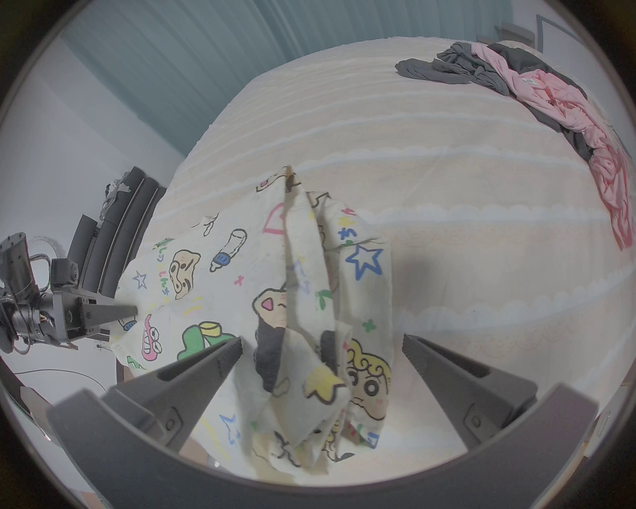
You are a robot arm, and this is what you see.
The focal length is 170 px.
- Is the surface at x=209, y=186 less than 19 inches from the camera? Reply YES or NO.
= YES
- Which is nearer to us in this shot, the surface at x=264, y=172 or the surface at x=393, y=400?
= surface at x=393, y=400
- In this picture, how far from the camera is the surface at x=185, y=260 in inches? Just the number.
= 5.2
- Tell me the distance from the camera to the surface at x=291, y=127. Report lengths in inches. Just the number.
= 9.1
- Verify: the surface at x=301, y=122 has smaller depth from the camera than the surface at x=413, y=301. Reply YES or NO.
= NO
